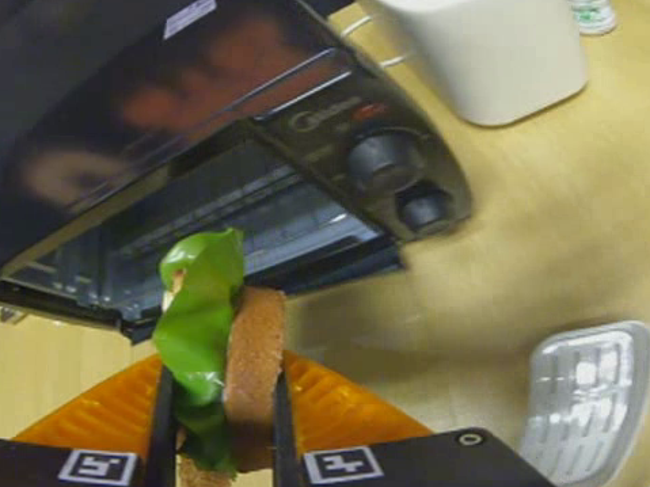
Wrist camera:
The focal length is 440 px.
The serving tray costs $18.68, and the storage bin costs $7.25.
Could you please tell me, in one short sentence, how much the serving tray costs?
The serving tray costs $18.68.
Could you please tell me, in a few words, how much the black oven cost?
Sorry, the photo can't tell.
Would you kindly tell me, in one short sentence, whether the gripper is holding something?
Yes, the gripper is holding something.
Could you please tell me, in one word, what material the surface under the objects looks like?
Wood
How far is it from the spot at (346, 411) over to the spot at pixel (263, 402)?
around 0.025 meters
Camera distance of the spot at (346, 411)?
around 0.104 meters
